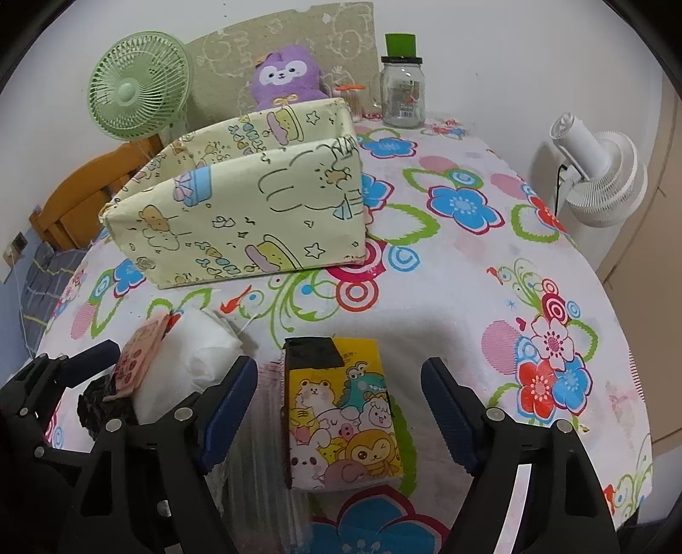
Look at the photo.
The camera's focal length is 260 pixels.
Give me the direct distance from the cartoon tissue pack located at [341, 422] to the tabletop located at [469, 277]. I need it in metres. Just the number.
0.139
Give me the direct distance from pixel [547, 262] to pixel [191, 300]. I need it in metres. Just the number.
0.309
Give me the direct distance from pixel [316, 249] to pixel [539, 320]. I need it in metres. Just the number.
0.168
